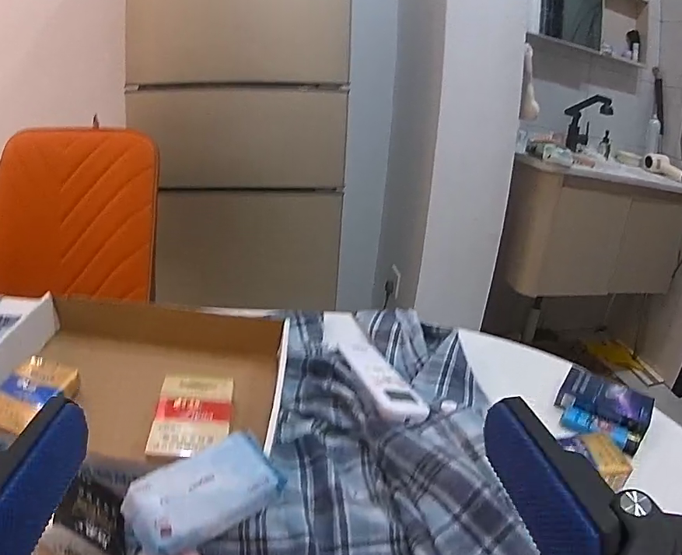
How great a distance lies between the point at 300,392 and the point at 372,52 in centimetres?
139.4

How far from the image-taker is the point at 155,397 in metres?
0.36

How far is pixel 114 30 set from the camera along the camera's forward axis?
1.29 meters

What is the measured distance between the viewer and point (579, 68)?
5.138ft

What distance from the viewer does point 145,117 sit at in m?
0.98

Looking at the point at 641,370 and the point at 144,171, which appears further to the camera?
the point at 641,370

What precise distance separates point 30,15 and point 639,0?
92.42 inches

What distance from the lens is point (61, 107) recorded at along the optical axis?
4.465ft

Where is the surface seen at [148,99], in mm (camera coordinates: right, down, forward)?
(-427, -403, 962)

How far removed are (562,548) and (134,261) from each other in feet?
2.12

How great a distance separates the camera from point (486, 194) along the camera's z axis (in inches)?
49.74

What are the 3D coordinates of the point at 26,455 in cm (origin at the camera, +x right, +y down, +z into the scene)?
(-5.9, 3.5, 7.2)

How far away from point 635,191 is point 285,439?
1447 mm

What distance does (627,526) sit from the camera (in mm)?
61

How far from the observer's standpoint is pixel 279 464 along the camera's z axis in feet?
1.05

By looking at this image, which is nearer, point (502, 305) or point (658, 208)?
point (658, 208)

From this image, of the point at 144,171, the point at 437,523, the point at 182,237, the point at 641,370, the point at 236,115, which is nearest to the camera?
the point at 437,523

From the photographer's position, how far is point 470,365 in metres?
0.46

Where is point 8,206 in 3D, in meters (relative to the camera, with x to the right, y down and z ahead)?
(-0.553, -0.116, 0.654)

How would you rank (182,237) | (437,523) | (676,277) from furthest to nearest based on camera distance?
(676,277), (182,237), (437,523)

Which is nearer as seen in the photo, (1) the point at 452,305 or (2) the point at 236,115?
(2) the point at 236,115

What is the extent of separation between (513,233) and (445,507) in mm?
1272

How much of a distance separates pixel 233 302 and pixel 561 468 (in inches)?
45.83
